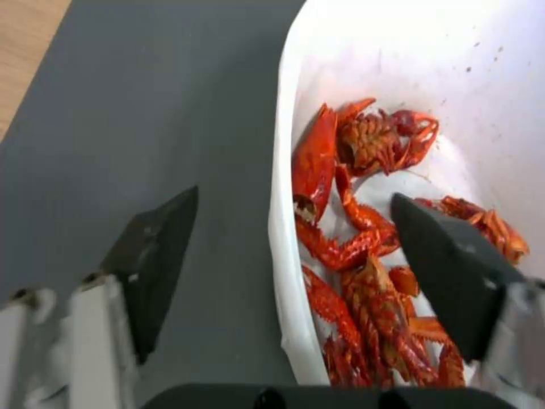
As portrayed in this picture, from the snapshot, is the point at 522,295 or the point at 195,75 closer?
the point at 522,295

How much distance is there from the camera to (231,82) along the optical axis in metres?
0.21

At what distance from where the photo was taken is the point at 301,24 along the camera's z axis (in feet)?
0.43

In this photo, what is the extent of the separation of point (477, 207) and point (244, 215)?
6.43 inches

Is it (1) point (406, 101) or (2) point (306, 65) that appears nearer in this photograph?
(2) point (306, 65)

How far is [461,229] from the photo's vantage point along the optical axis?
0.10 metres

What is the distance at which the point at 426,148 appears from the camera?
21.1 centimetres

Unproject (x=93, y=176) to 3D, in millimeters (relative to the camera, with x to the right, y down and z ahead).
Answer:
(-110, -15, 167)

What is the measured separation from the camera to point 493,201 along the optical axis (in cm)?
20.4

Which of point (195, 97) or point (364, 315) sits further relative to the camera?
point (195, 97)

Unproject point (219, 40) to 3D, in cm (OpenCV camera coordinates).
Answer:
(-4.2, -10.0, 21.6)

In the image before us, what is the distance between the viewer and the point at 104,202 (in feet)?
0.54

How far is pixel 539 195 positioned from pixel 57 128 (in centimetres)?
32.0

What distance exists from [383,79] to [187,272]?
0.547ft

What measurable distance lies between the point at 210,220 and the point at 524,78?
0.692ft

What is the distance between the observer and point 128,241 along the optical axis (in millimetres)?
92

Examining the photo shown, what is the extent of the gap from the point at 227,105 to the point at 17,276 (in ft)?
0.47

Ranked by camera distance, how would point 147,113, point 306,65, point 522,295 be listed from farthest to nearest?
point 147,113 → point 306,65 → point 522,295

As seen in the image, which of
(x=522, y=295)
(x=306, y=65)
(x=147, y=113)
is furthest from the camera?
(x=147, y=113)

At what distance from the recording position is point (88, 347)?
6.4 cm

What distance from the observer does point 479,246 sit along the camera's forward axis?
9.0 centimetres

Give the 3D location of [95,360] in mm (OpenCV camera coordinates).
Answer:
(-40, 26, 62)

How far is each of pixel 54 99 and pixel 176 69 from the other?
7.9 centimetres
